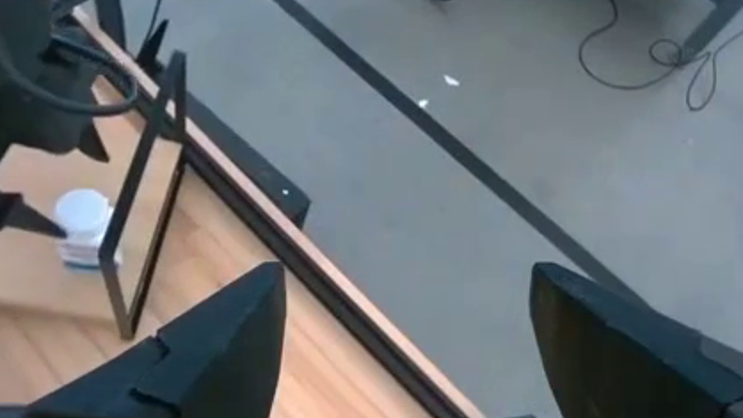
Tool tip moves 20 centimeters along its heading. Still short of the white bottle cap afterwards? Return JSON.
Answer:
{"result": true}
To grab the white bottle cap, do I steer left or right? Return JSON.
Answer:
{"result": "left"}
